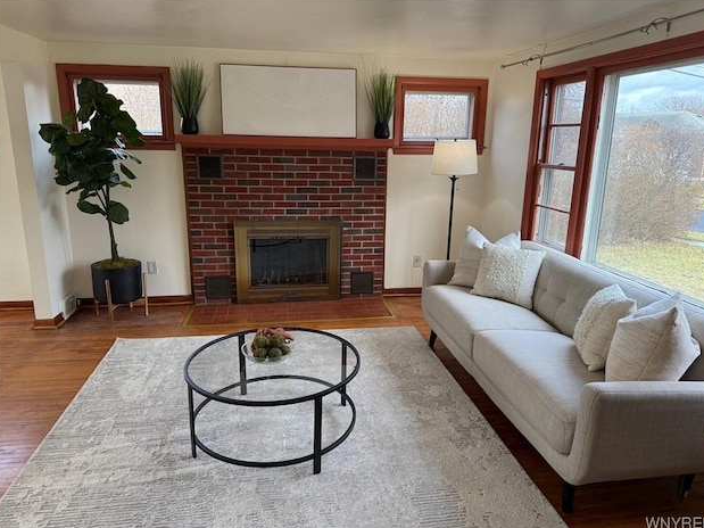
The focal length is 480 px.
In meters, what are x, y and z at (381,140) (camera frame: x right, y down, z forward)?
(0.27, -1.12, 4.32)

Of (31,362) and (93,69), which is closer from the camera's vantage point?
(31,362)

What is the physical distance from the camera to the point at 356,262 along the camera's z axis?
4738mm

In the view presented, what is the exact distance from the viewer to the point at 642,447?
6.04 ft

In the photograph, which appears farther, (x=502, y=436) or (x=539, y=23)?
(x=539, y=23)

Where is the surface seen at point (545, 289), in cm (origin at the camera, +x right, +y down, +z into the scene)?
(128, 17, 313)

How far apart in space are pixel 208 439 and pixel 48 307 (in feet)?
7.73

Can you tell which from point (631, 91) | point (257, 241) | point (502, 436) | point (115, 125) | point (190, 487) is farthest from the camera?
point (257, 241)

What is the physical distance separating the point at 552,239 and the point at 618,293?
154 cm

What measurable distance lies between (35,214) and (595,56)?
168 inches

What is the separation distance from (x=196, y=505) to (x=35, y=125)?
3217 mm

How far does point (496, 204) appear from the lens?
15.0ft

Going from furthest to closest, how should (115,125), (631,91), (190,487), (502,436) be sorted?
(115,125)
(631,91)
(502,436)
(190,487)

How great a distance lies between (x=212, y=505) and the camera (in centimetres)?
198

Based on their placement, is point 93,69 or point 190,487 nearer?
point 190,487

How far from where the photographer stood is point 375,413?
2.68 m

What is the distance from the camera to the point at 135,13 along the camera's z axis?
9.59ft

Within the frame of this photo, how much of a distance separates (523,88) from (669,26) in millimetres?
1533

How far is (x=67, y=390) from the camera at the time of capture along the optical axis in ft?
9.67

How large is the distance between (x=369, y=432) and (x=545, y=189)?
8.48 feet

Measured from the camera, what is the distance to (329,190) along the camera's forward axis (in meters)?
4.53

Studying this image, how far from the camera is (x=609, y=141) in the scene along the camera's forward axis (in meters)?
3.21

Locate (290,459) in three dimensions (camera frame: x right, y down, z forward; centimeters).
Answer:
(-29, 93, 228)
